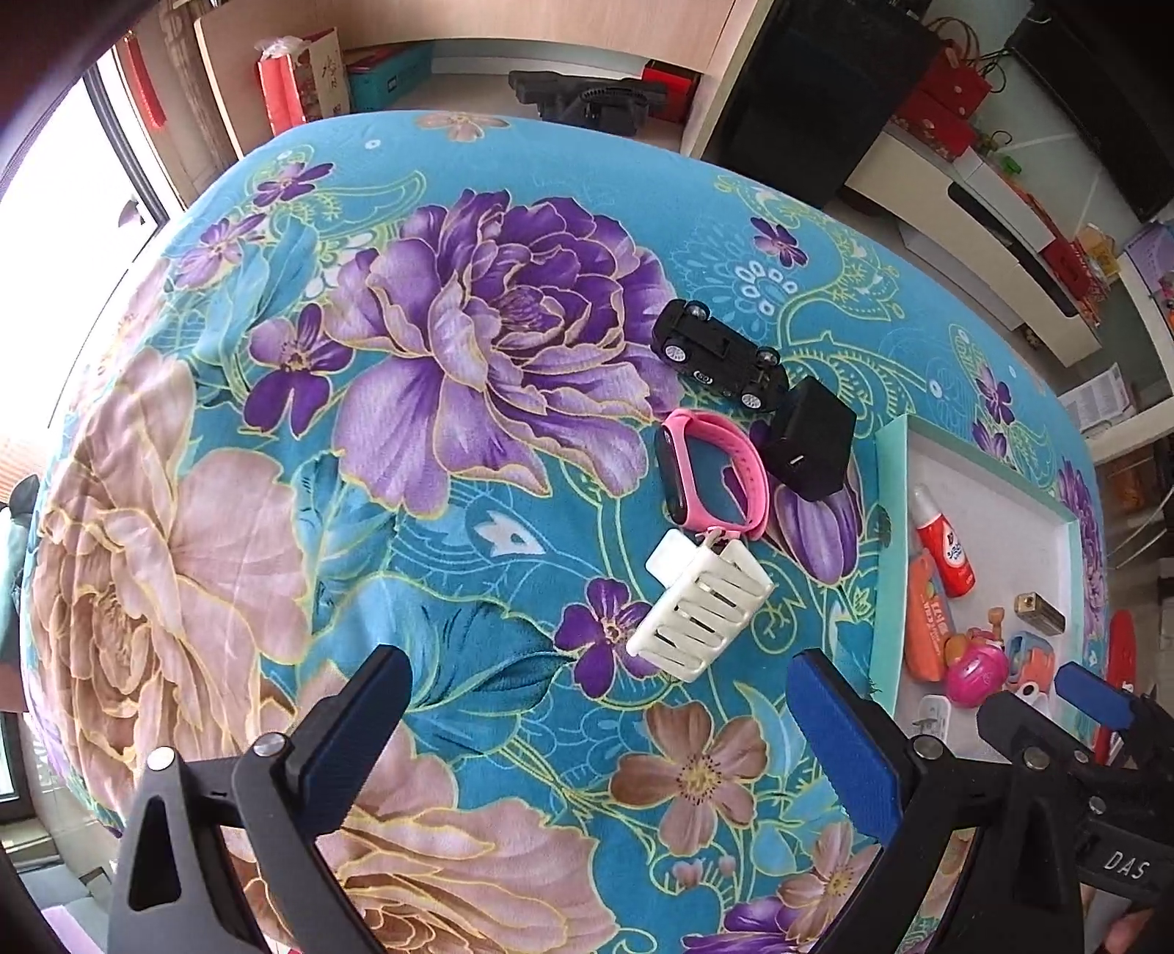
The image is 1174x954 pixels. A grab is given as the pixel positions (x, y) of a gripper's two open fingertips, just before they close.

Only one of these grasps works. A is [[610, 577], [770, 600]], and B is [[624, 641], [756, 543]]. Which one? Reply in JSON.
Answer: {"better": "A", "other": "slips"}

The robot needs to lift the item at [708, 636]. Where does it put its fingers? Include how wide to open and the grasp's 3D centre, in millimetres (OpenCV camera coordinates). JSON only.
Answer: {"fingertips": [[615, 567], [744, 639]], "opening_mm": 60, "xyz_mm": [34, 34, 168]}

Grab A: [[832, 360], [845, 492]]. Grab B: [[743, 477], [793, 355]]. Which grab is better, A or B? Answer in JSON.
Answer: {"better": "B", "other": "slips"}

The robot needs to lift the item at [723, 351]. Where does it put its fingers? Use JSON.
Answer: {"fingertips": [[733, 432], [786, 364]]}

